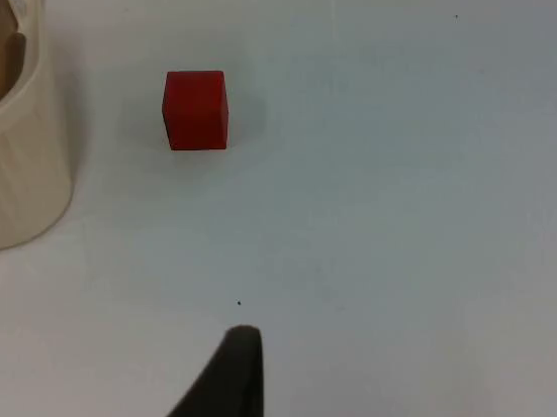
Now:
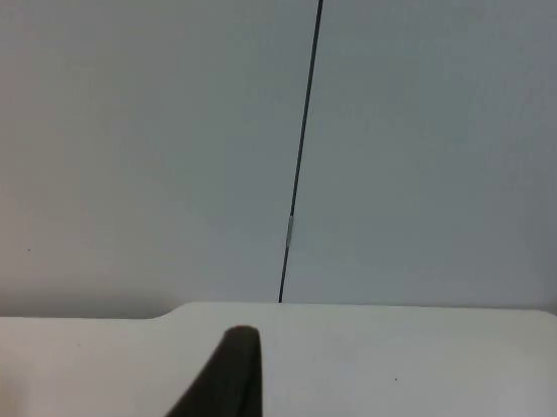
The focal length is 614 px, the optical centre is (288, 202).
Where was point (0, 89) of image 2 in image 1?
out of view
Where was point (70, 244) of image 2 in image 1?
out of view
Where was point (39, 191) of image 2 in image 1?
out of view
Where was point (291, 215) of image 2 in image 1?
out of view
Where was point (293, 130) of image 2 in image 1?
out of view
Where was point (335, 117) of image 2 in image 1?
out of view
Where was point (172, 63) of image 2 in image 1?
out of view
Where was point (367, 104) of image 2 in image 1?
out of view
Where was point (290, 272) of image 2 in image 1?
out of view
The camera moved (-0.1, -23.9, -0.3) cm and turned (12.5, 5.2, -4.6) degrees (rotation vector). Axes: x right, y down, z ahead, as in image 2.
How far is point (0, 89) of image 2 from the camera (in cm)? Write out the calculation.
Same point in image 1: out of view, so can't triangulate
Estimated depth ≈ 57.1 cm
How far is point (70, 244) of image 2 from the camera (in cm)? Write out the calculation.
Same point in image 1: out of view, so can't triangulate
Estimated depth ≈ 69.2 cm
